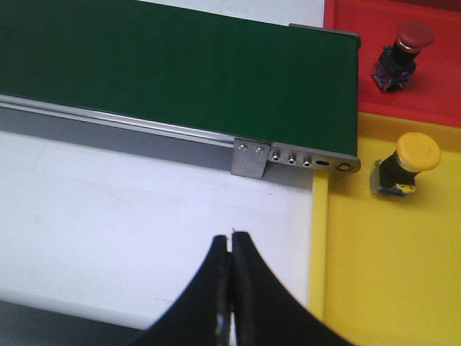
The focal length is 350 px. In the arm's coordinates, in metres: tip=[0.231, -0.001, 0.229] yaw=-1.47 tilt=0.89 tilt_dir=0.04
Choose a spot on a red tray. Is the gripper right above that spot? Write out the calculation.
Red tray: pixel (429, 99)
Spot straight below the gripper: (221, 330)
Error right in the image ≈ 0.255 m
Error up in the image ≈ 0.254 m
Image right, in the arm's axes = (cos(yaw), sin(yaw)) = (cos(-1.47), sin(-1.47)) = (0.101, -0.995)
Image up, in the arm's axes = (-sin(yaw), cos(yaw)) = (0.995, 0.101)
Move = error right × image right + error up × image up = 0.255 × (0.101, -0.995) + 0.254 × (0.995, 0.101) = (0.278, -0.228) m
Target = tip + move = (0.231, -0.001) + (0.278, -0.228) = (0.509, -0.229) m
Distance to move = √(0.278² + (-0.228)²) = 0.360 m
Lined up (within 0.02 m)? 0.360 ≥ 0.02, so no
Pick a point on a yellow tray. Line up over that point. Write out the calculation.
Yellow tray: pixel (385, 280)
Spot straight below the gripper: (221, 330)
Error right in the image ≈ 0.152 m
Error up in the image ≈ 0.041 m
Image right, in the arm's axes = (cos(yaw), sin(yaw)) = (cos(-1.47), sin(-1.47)) = (0.101, -0.995)
Image up, in the arm's axes = (-sin(yaw), cos(yaw)) = (0.995, 0.101)
Move = error right × image right + error up × image up = 0.152 × (0.101, -0.995) + 0.041 × (0.995, 0.101) = (0.056, -0.147) m
Target = tip + move = (0.231, -0.001) + (0.056, -0.147) = (0.287, -0.148) m
Distance to move = √(0.056² + (-0.147)²) = 0.157 m
Lined up before moving (within 0.02 m)? 0.157 ≥ 0.02, so no
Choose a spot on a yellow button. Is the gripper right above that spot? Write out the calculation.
Yellow button: pixel (418, 151)
Spot straight below the gripper: (221, 330)
Error right in the image ≈ 0.171 m
Error up in the image ≈ 0.133 m
Image right, in the arm's axes = (cos(yaw), sin(yaw)) = (cos(-1.47), sin(-1.47)) = (0.101, -0.995)
Image up, in the arm's axes = (-sin(yaw), cos(yaw)) = (0.995, 0.101)
Move = error right × image right + error up × image up = 0.171 × (0.101, -0.995) + 0.133 × (0.995, 0.101) = (0.150, -0.157) m
Target = tip + move = (0.231, -0.001) + (0.150, -0.157) = (0.381, -0.158) m
Distance to move = √(0.150² + (-0.157)²) = 0.217 m
Lined up (within 0.02 m)? 0.217 ≥ 0.02, so no
